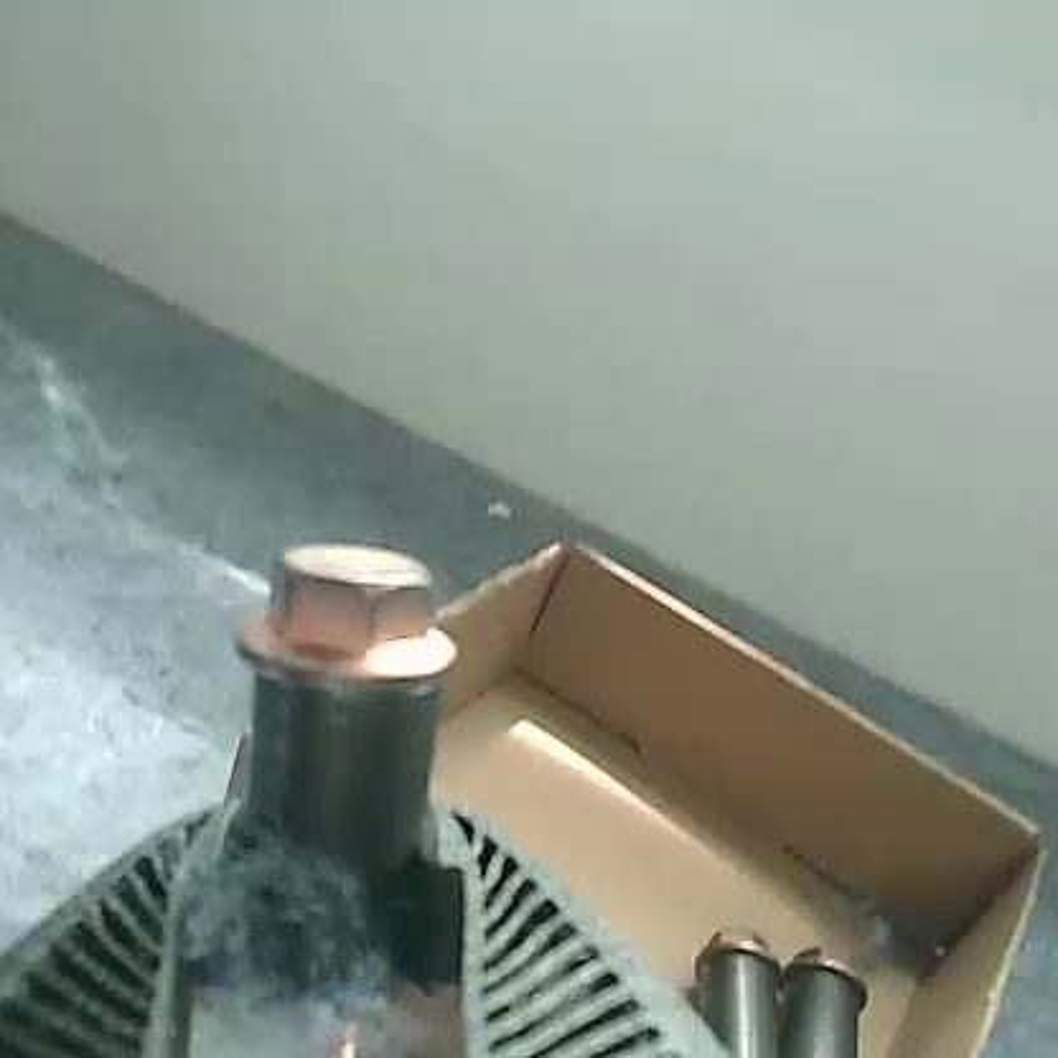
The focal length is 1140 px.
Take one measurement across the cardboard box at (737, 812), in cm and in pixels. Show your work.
Actual size ≈ 16.6 cm
Endpoints: (500, 575), (978, 1053)
Size in the image = √((978 − 500)² + (1053 − 575)²) = 676 px
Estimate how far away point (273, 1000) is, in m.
0.107
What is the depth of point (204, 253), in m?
0.537
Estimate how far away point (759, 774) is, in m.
0.341
